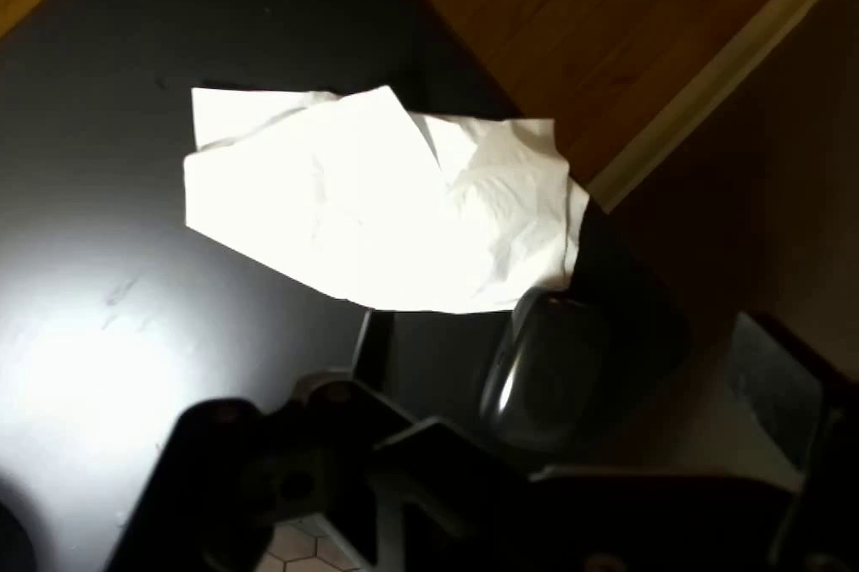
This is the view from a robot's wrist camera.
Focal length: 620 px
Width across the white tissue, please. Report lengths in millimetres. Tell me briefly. About 105 mm across.
